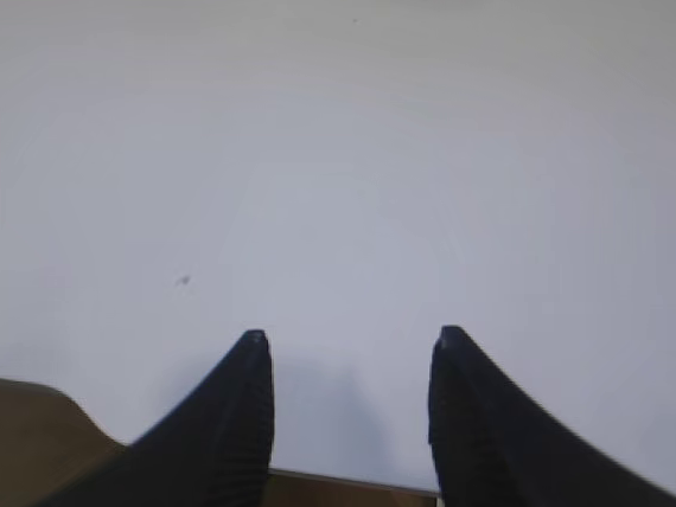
Input: Distance of point (559, 42) from the lens?
Output: approx. 45.1 cm
Input: Point (639, 110) and point (136, 408): which is further from the camera?
Output: point (639, 110)
Input: distance from camera to point (358, 211)?
Output: approx. 37.7 cm
Input: Which is farther away in this picture, point (323, 102) or point (419, 238)?
Output: point (323, 102)
Input: Let me know the depth of point (574, 129).
Output: approx. 40.7 cm
Input: What's the as-the-crow-flies distance from point (419, 238) to point (323, 102)?
Output: approx. 13.3 cm
Input: Distance from point (559, 42) to point (358, 211)?
Output: approx. 22.7 cm
